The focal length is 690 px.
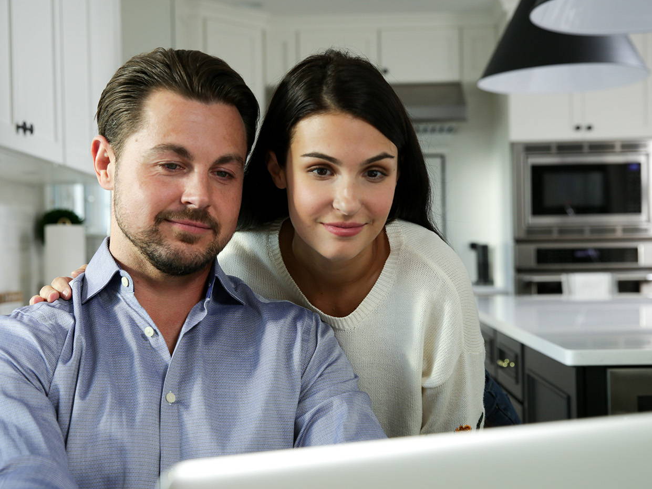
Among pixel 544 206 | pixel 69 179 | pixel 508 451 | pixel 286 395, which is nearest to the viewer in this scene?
pixel 508 451

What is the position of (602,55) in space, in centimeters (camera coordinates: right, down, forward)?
(90, -61, 223)

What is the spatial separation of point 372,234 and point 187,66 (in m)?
0.47

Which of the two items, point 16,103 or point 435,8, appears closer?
point 16,103

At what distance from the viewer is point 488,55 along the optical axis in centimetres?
495

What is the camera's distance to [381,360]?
4.75 ft

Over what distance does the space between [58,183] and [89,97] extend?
0.52 meters

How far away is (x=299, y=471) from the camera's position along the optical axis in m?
0.43

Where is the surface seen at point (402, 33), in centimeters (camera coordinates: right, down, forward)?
(56, -154, 503)

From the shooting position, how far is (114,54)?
3.12 m

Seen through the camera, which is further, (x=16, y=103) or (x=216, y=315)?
(x=16, y=103)

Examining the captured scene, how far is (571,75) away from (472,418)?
5.08ft

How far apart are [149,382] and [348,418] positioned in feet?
1.04

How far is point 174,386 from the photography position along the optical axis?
1095 mm

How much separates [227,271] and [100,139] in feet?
1.50

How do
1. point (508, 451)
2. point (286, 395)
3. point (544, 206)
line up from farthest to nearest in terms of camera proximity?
point (544, 206) > point (286, 395) > point (508, 451)

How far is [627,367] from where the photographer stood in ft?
5.87

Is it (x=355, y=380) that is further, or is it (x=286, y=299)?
(x=286, y=299)

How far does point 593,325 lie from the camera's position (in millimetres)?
2204

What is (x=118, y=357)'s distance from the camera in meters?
1.09

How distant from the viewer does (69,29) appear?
8.66 ft

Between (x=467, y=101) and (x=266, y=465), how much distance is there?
5.03 m

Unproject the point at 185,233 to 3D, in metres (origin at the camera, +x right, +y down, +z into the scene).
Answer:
(-0.23, -0.02, 1.15)
